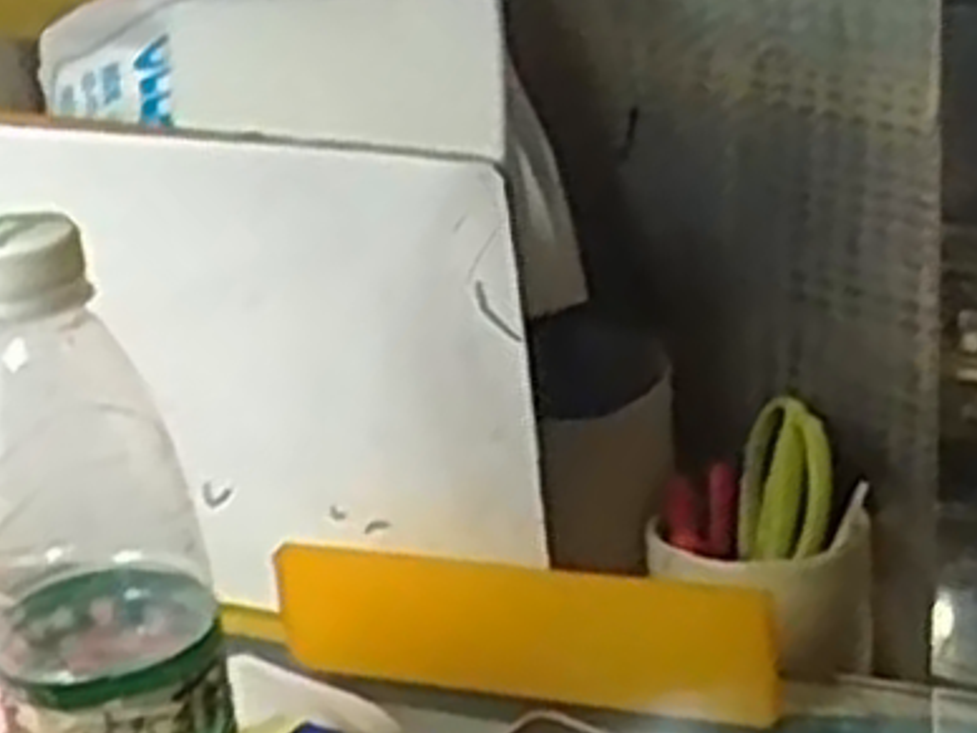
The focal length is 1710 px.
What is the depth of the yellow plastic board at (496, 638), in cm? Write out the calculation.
Endpoints: (278, 609), (777, 660)
Real size ≈ 17.7 cm
Apparent size = sqrt((777 - 278)^2 + (660 - 609)^2) = 502 px
Distance from the camera = focal length * real size / apparent size = 1710 * 17.7 / 502 = 60.3 cm
